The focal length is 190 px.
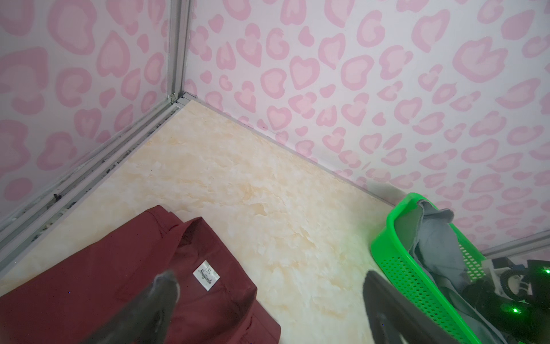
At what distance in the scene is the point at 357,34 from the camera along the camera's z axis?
0.402 m

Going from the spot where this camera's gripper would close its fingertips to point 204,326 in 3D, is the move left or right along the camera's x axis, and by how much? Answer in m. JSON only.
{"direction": "left", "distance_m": 0.081}

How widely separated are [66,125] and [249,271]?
37.2 centimetres

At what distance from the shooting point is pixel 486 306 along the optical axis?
1.231 ft

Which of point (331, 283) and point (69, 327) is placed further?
point (331, 283)

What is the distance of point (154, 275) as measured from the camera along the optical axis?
0.821ft

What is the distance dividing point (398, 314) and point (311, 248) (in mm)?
357

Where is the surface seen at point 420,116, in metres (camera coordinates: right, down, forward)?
(0.379, -0.128, 0.475)

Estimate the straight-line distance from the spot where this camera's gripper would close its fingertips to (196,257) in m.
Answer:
0.227

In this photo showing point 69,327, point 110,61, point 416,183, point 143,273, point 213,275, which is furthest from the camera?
point 416,183

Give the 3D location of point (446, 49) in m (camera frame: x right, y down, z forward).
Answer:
(0.362, -0.232, 0.389)

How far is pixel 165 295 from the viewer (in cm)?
8.5

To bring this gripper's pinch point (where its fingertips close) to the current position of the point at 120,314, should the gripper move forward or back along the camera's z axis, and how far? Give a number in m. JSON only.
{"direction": "back", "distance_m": 0.026}

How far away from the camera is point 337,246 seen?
0.438 m

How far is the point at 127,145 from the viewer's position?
1.288 ft

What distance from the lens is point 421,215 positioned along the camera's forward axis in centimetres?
43.3

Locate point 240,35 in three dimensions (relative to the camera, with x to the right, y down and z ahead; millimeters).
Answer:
(-63, -295, 445)

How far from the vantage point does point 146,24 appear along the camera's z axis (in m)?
0.373

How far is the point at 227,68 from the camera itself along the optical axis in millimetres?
498

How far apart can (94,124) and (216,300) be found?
36.8cm

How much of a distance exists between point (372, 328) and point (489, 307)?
0.511m

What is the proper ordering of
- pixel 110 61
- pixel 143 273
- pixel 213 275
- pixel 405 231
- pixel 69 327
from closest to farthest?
pixel 69 327, pixel 143 273, pixel 213 275, pixel 110 61, pixel 405 231

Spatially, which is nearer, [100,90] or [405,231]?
[100,90]

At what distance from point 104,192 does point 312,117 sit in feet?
1.572

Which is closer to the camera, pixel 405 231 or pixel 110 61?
pixel 110 61

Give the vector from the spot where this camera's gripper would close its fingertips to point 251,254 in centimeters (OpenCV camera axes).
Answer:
(-2.9, 8.8, 25.5)

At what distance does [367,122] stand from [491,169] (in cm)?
36.2
